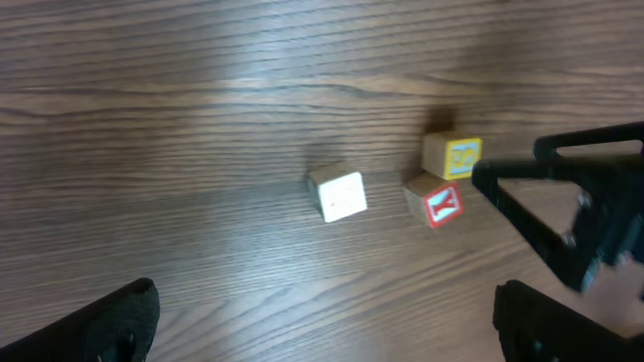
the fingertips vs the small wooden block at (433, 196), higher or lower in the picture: lower
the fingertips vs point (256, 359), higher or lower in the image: higher
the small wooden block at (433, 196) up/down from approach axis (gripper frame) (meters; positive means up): -0.05
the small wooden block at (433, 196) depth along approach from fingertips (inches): 6
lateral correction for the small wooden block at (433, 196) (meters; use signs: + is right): +0.08
